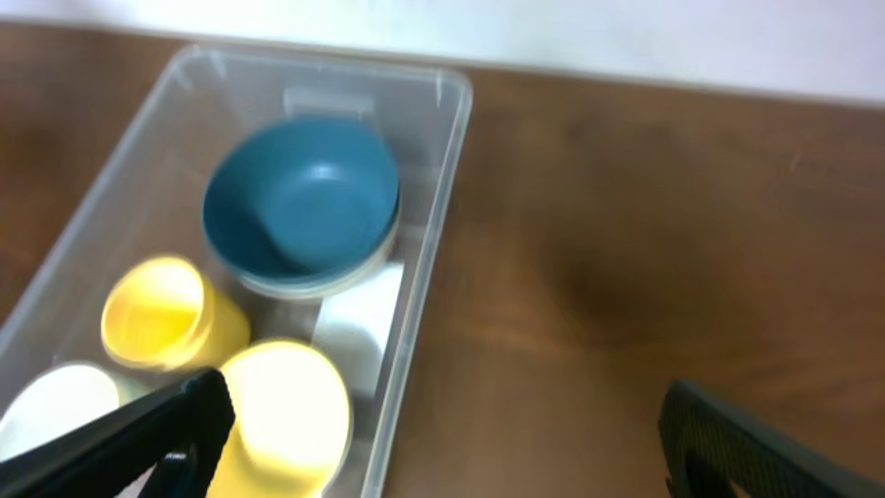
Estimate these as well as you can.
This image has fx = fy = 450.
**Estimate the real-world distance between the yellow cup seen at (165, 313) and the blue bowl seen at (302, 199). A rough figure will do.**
roughly 6 inches

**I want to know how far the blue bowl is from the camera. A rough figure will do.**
roughly 18 inches

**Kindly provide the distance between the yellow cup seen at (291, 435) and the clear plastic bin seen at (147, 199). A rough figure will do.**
roughly 9 inches

